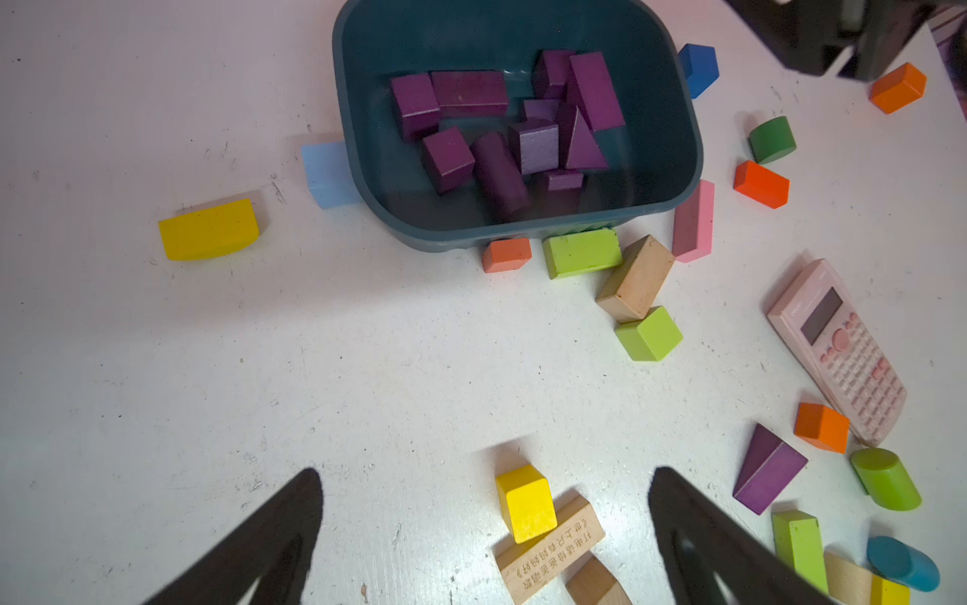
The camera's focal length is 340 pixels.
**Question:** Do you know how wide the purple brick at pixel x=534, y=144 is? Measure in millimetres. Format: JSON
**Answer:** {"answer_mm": 35}

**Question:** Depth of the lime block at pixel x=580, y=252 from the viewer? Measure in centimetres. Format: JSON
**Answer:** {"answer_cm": 26.6}

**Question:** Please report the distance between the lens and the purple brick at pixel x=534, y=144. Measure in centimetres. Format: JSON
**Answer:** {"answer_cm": 24.6}

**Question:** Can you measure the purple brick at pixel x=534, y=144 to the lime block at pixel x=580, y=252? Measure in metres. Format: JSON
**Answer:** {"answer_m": 0.084}

